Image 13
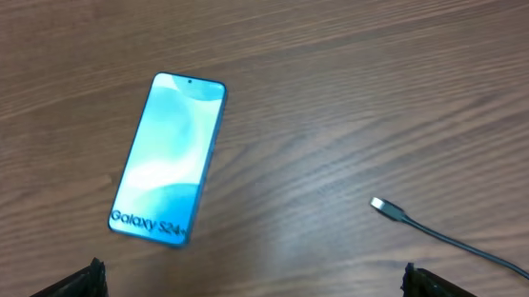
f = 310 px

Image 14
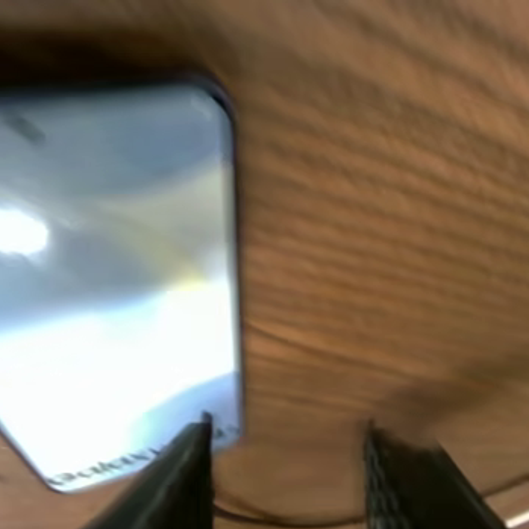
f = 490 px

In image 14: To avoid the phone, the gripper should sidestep right.
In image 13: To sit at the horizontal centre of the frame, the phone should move right.
